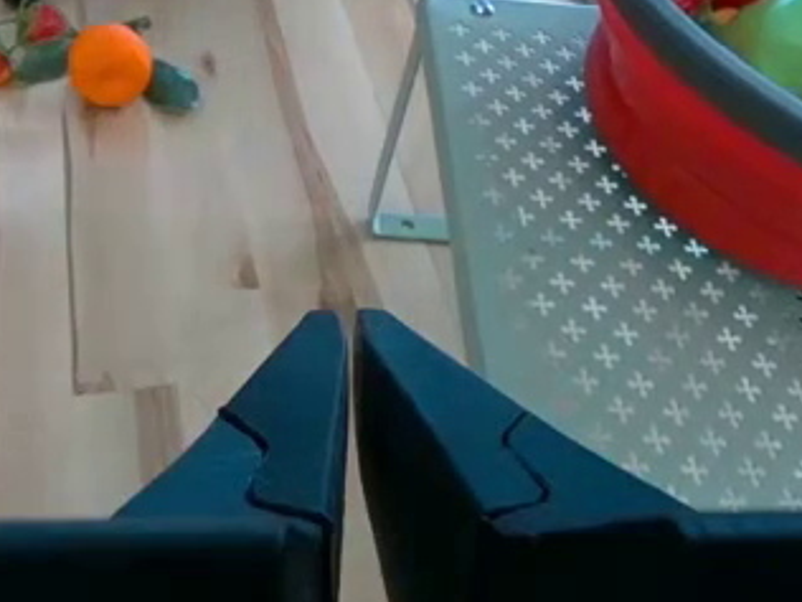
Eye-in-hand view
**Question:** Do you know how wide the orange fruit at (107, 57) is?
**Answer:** 4.2 centimetres

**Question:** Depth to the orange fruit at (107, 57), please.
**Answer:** 42.5 centimetres

